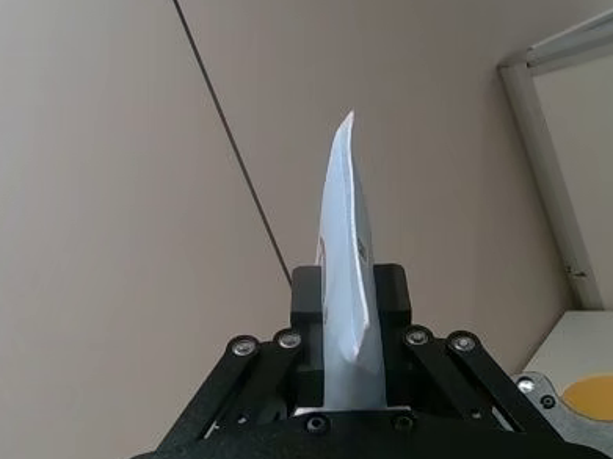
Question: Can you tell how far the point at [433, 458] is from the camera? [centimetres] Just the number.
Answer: 11.0

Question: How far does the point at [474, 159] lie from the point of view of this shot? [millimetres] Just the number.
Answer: 730

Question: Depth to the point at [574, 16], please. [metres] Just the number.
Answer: 0.937

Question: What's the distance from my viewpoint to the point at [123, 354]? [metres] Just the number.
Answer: 0.424

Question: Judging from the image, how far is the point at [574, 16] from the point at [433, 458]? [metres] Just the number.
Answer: 0.990

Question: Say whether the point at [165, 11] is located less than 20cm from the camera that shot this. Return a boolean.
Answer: false

